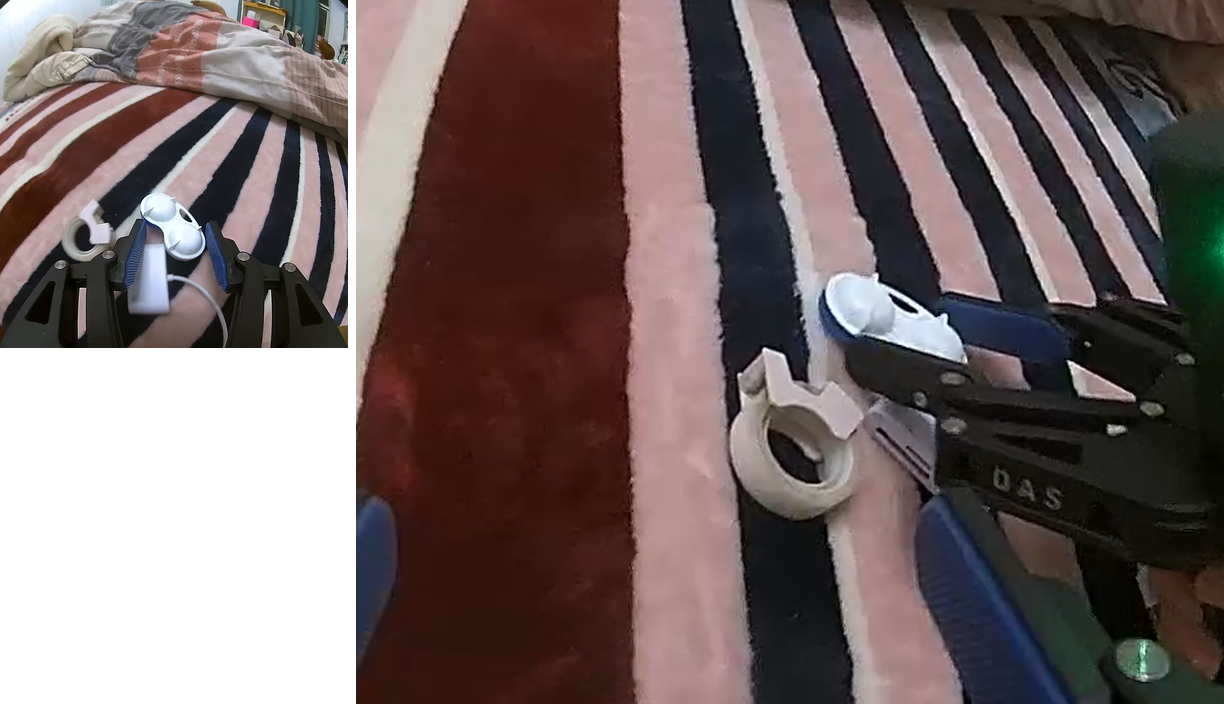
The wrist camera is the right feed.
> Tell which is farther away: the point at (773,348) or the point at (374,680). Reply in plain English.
Of the point at (773,348) and the point at (374,680), the one with the larger depth is the point at (773,348).
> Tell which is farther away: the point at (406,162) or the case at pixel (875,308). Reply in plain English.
Of the point at (406,162) and the case at pixel (875,308), the one with the larger depth is the case at pixel (875,308).
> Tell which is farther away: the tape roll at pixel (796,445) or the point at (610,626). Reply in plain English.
Of the tape roll at pixel (796,445) and the point at (610,626), the one with the larger depth is the tape roll at pixel (796,445).
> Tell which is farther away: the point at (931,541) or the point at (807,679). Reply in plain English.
Of the point at (931,541) and the point at (807,679), the one with the larger depth is the point at (807,679).
